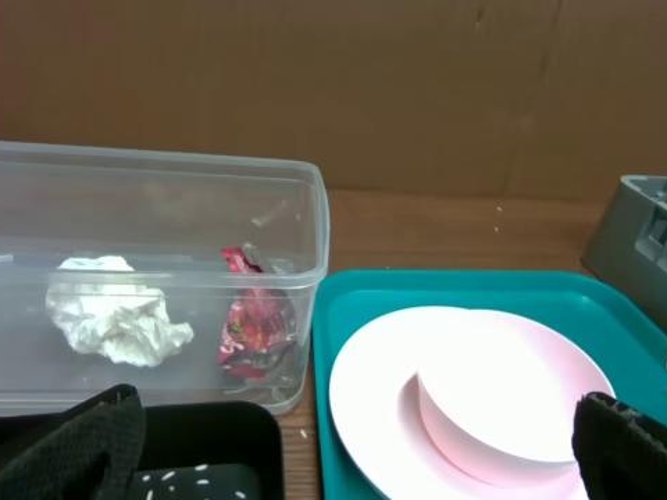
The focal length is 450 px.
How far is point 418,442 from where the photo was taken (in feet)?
0.892

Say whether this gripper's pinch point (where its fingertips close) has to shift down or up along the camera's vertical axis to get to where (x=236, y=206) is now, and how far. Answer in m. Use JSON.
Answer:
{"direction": "up", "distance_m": 0.073}

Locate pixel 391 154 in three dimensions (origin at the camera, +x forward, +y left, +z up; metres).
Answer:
(0.606, -0.078, 0.128)

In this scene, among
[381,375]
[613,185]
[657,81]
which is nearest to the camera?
[381,375]

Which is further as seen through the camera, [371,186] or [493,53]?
[371,186]

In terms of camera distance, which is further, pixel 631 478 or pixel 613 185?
pixel 613 185

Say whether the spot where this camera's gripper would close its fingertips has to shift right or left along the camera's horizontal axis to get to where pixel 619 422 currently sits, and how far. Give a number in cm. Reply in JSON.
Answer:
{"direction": "right", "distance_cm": 4.6}

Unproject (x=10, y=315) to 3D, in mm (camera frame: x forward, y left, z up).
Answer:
(255, 176, -36)

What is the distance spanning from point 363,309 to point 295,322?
0.139 meters

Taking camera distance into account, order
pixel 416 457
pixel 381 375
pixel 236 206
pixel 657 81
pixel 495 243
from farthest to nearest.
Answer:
pixel 657 81 → pixel 495 243 → pixel 236 206 → pixel 381 375 → pixel 416 457

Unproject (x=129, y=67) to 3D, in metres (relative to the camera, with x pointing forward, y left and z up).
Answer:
(0.537, 0.236, 0.212)

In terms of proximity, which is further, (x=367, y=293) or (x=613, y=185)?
(x=613, y=185)

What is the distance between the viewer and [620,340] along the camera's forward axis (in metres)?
0.383

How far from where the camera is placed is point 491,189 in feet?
2.101

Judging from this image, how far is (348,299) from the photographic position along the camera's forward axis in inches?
16.03

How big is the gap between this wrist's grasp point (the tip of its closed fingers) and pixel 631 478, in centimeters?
5.1

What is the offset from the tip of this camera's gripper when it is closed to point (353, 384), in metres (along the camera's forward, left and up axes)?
(0.202, -0.009, -0.054)

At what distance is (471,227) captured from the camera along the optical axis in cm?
56.0

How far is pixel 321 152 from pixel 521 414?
415 mm

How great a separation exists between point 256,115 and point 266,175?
209 millimetres

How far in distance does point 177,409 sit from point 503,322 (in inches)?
8.63

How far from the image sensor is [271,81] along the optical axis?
21.72 inches

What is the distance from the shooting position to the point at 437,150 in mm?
606

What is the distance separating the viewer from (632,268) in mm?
442

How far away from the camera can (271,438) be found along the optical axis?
24.2 cm

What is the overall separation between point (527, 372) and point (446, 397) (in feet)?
0.200

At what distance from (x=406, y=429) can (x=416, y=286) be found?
6.66 inches
